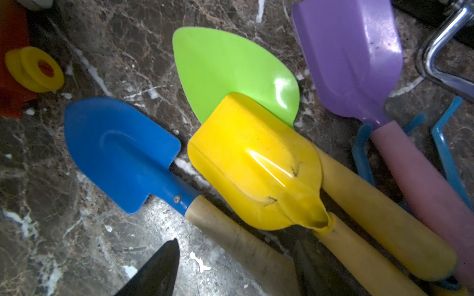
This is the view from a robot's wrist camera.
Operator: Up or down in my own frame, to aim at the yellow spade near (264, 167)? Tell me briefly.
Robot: Needs to go up.
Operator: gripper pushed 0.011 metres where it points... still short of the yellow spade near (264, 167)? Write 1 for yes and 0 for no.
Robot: 1
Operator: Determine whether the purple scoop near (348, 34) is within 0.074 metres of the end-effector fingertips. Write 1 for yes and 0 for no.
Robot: 0
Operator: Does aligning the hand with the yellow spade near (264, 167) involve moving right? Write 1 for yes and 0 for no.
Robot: 1
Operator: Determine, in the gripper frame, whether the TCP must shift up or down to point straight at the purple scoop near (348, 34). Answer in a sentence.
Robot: Shift up.
